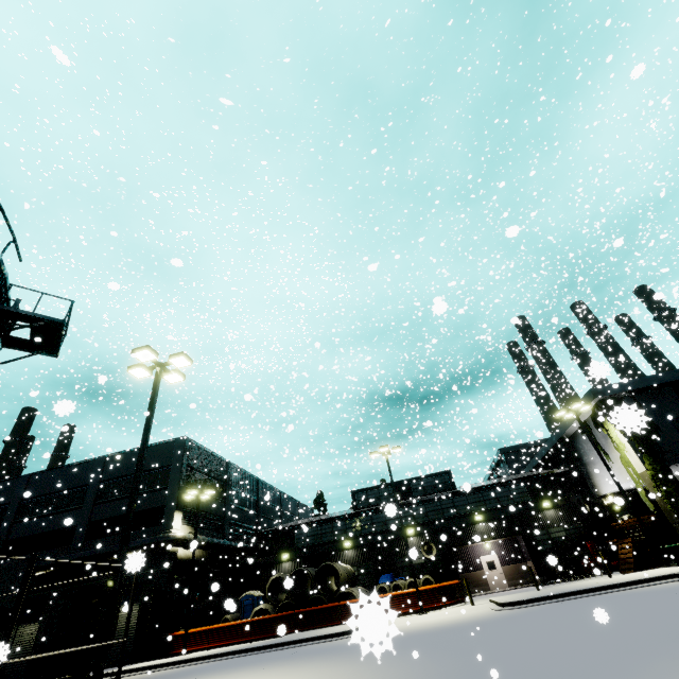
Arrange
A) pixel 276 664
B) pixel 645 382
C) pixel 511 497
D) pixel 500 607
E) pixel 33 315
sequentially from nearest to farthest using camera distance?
1. pixel 33 315
2. pixel 276 664
3. pixel 500 607
4. pixel 645 382
5. pixel 511 497

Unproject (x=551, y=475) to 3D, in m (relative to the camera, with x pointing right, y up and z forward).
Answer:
(19.28, -12.42, 30.92)

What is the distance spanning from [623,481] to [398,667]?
25524mm

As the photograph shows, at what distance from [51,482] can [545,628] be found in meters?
39.4

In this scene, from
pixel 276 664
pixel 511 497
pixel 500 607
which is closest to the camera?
pixel 276 664

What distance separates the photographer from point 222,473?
35688 mm

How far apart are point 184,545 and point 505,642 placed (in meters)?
24.0

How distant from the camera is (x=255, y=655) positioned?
16922 millimetres

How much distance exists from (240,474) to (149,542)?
1483cm

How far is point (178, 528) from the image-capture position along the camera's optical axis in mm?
26906

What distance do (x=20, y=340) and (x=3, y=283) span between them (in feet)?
7.31

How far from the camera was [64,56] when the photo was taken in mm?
3078

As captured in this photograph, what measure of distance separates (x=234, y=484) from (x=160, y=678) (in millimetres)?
23187

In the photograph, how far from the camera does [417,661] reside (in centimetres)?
904

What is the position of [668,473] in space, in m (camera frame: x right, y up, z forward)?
(20.66, -8.42, 21.30)

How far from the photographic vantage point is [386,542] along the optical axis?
101 ft

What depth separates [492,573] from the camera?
29.5 m

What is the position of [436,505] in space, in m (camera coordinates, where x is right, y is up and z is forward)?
(9.08, -15.54, 31.77)

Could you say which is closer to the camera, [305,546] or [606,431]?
[606,431]

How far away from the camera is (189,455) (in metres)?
31.0

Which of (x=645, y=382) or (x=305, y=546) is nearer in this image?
(x=645, y=382)

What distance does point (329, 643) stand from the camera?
52.9ft

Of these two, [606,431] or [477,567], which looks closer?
[606,431]
